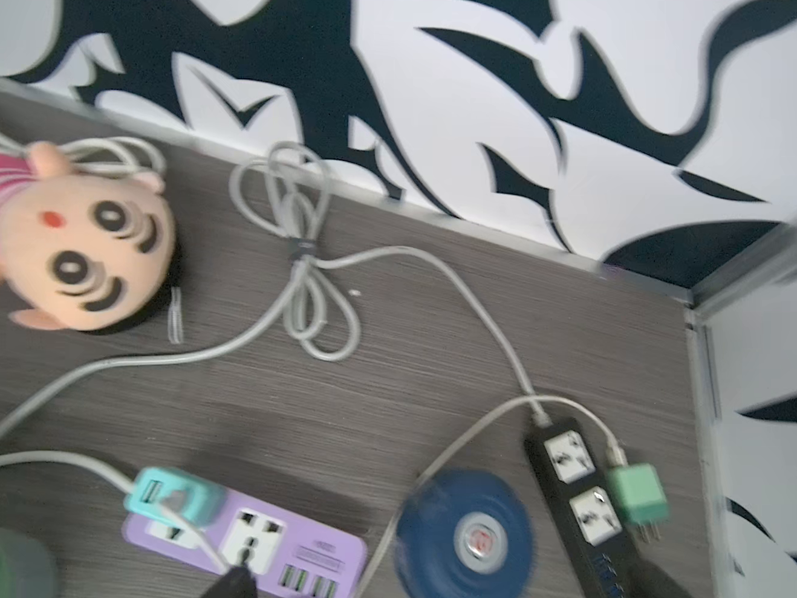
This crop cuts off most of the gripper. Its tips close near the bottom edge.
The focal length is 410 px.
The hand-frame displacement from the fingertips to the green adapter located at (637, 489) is 17.0 cm right, 18.6 cm down and 21.8 cm forward.
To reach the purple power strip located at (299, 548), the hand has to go left.
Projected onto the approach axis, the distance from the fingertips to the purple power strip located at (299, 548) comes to 13.5 cm.
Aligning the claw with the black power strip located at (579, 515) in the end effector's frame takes 10.7 cm right and 18.3 cm down.
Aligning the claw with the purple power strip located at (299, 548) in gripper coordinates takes 10.8 cm left and 15.8 cm down.
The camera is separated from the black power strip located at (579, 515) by 34.3 cm.
